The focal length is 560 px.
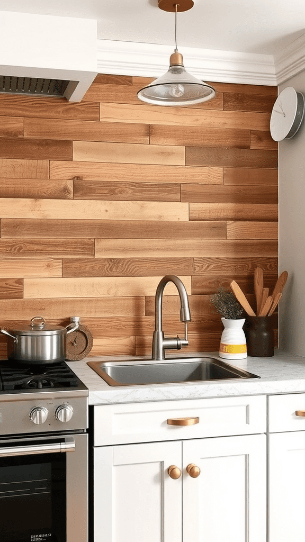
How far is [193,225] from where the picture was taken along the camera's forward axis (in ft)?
8.90

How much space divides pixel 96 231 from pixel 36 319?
0.48 meters

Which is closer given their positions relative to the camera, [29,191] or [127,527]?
[127,527]

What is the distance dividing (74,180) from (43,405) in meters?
1.10

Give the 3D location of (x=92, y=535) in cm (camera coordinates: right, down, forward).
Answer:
(-21, 93, 196)

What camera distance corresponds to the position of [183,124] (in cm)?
269

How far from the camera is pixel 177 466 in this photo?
202 centimetres

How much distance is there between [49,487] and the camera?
6.17 ft

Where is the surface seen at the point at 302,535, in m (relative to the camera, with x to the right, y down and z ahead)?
(0.58, 1.02, 2.15)

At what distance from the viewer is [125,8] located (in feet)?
7.14

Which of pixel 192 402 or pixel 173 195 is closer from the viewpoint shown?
pixel 192 402

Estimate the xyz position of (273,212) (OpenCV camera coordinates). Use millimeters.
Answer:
(611, -295, 2826)

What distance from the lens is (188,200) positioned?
2.71 m

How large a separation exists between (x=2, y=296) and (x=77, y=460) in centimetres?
89

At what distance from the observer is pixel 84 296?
2.57 m

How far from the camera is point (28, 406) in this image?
186cm

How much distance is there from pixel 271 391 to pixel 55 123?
1490mm

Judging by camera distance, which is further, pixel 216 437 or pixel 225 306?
pixel 225 306

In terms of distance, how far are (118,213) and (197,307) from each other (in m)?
0.59

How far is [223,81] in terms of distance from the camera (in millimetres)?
2711

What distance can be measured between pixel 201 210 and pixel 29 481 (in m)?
1.47
